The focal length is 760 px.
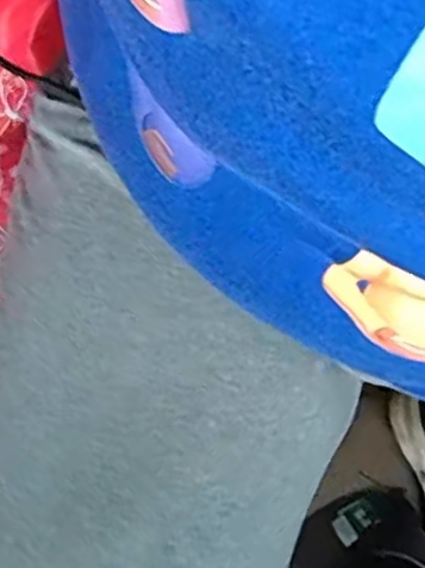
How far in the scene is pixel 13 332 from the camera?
13.47 inches

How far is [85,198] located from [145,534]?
0.148 m

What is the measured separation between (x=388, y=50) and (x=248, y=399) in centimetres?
20.4

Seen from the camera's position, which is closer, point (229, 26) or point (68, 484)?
point (229, 26)

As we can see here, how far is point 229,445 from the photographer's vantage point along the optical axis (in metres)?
0.322

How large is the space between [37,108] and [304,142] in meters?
0.218

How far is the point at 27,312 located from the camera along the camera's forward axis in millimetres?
337

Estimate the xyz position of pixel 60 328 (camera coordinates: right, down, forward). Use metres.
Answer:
(-0.066, 0.019, 0.324)

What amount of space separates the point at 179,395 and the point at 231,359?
28 millimetres

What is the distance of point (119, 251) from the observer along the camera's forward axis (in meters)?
0.326

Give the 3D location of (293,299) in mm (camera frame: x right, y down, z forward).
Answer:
(26, 5, 252)

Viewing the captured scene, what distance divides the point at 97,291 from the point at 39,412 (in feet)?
0.188

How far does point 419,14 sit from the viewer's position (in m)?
0.142

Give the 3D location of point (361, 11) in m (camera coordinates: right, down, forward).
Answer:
(0.027, -0.049, 0.142)

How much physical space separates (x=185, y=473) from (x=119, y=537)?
0.037 meters

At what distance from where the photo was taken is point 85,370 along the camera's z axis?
1.031ft

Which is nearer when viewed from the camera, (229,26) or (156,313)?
(229,26)

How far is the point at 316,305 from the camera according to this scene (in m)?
0.250

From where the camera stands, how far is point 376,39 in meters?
0.144

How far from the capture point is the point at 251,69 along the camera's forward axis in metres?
0.158
